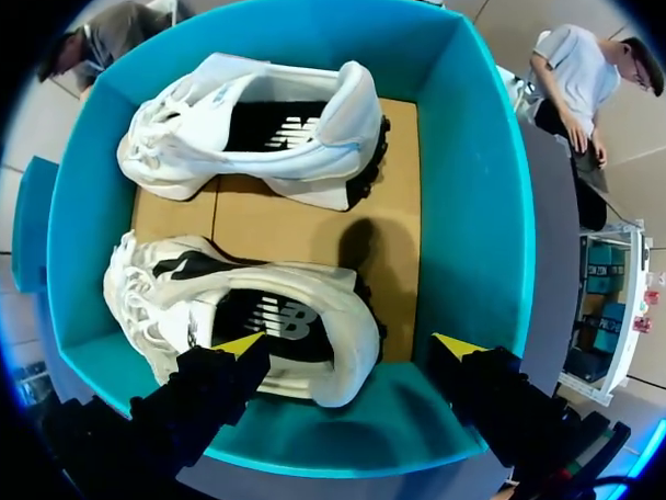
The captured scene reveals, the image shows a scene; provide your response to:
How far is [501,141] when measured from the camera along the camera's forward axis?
0.088 m

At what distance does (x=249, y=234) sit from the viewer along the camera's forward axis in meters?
0.214

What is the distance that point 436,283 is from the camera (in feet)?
0.566

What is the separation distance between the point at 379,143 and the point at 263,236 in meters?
0.135

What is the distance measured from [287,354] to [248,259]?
0.099 m

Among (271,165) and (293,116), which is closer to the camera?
(271,165)

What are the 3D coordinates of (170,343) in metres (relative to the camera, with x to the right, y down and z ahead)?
(-0.108, 0.060, 0.114)

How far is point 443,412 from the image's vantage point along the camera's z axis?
113 mm

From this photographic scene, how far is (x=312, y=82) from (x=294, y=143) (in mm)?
54

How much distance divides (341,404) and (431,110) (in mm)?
240

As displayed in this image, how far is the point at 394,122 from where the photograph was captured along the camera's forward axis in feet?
0.702

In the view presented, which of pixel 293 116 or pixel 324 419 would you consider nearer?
pixel 324 419

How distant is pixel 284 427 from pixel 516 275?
6.08 inches

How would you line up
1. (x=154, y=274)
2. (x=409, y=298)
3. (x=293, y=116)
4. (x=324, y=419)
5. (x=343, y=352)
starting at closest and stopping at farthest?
(x=343, y=352)
(x=324, y=419)
(x=154, y=274)
(x=293, y=116)
(x=409, y=298)

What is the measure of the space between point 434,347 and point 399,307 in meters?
0.111

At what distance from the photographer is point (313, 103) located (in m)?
0.160

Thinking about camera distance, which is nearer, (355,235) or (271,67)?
(271,67)

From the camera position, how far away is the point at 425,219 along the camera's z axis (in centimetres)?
19.9

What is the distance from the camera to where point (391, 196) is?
0.212 meters

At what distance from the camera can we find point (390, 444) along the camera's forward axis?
0.299ft

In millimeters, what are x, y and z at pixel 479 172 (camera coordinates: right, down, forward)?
(87, -47, 113)

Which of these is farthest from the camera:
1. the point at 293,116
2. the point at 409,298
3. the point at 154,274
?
the point at 409,298

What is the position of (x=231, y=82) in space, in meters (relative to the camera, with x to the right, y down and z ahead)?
(-0.071, -0.113, 0.115)
